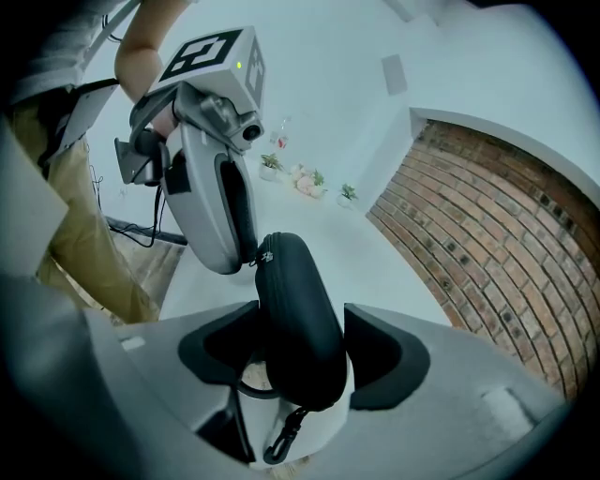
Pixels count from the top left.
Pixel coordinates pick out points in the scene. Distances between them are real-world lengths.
**Question:** Now find how far point (306, 132) is from point (397, 285).
**Answer:** 29.7 inches

**Question:** Point (397, 285): how much farther than point (218, 138)?
**Answer:** 8.0 inches

**Question:** Please tell me the depth of point (282, 107) as seen from the camera.
**Answer:** 21.7 inches

**Question:** Which sits in front relative to the camera, point (387, 300) or point (403, 169)?
**Answer:** Point (387, 300)

